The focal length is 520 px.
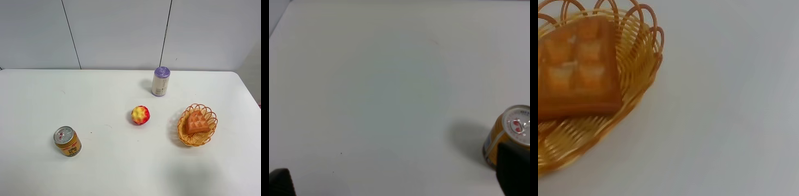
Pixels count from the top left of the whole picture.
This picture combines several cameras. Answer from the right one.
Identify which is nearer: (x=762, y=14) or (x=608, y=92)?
(x=608, y=92)

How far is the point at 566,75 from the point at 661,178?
100 millimetres

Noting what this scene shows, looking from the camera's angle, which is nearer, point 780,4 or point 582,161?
point 582,161

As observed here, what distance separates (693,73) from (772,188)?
0.114 meters

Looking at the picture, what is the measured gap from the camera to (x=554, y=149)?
37.5cm

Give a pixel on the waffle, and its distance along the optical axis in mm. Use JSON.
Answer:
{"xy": [564, 70], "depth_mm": 371}

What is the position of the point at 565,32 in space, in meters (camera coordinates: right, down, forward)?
(-0.078, -0.049, 0.392)

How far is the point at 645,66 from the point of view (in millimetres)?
407

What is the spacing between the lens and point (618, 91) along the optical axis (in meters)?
0.379

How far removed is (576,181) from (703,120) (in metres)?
0.107

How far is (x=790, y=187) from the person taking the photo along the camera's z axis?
0.372 m

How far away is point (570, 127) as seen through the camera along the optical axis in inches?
15.20

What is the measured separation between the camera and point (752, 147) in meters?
0.390

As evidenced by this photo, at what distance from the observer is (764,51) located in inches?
17.52

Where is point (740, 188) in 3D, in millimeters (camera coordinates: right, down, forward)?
(50, 63, 370)

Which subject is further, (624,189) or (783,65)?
(783,65)

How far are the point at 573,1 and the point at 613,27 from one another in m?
0.037

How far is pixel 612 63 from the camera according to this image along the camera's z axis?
1.261ft
